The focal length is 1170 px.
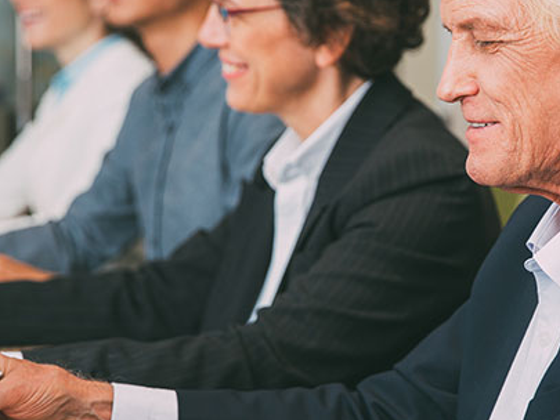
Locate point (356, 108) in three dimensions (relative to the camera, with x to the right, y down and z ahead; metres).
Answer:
(0.13, -0.17, 1.93)

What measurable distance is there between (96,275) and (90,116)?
1.25m

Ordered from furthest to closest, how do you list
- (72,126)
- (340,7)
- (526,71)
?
(72,126) → (340,7) → (526,71)

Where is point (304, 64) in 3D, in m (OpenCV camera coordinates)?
(0.04, -0.25, 1.98)

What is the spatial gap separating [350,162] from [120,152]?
3.82ft

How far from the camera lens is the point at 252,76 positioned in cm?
200

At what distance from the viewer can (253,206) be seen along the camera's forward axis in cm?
205

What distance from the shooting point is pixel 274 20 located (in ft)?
6.51

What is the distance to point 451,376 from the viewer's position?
4.54ft

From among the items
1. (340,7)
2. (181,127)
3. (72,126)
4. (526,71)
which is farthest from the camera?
(72,126)

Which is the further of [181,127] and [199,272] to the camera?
[181,127]

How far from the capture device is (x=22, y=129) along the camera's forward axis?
5462 millimetres

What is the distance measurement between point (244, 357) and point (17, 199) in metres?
2.08

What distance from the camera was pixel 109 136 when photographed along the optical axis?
3.27 m

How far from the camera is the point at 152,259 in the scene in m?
2.71

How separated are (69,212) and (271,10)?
1.12m

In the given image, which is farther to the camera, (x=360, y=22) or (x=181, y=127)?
(x=181, y=127)

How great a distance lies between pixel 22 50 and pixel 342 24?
3699 mm

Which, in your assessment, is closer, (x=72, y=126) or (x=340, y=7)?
(x=340, y=7)

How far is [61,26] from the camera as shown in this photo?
3.60 meters

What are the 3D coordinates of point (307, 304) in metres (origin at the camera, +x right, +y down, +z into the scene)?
(0.04, 0.13, 1.63)

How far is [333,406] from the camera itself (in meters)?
1.40

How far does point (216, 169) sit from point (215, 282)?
0.47 metres
